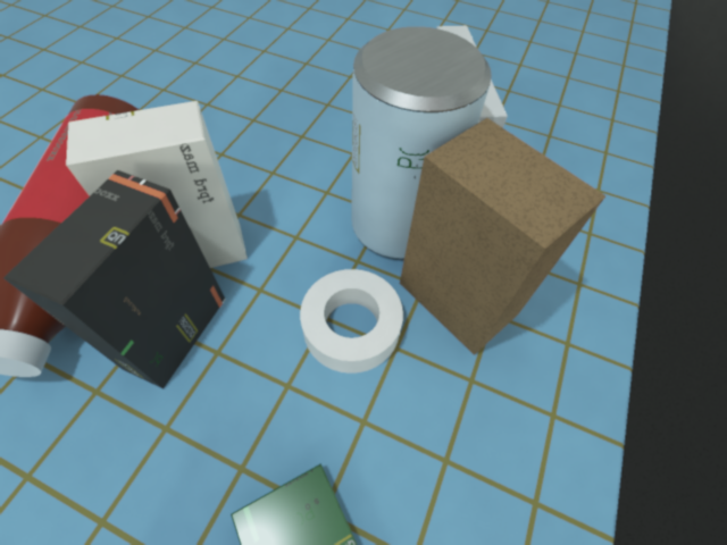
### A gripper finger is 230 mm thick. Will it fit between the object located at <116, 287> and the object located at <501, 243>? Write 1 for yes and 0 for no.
0

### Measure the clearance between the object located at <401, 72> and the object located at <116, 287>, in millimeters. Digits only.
94

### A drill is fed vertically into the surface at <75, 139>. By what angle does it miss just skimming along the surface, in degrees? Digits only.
90

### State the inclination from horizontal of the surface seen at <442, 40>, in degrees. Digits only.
0

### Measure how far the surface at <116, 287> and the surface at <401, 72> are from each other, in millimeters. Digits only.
154

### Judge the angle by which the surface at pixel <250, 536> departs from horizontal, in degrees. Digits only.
0

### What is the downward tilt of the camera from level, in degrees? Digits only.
57

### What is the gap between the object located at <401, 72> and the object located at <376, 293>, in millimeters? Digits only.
25

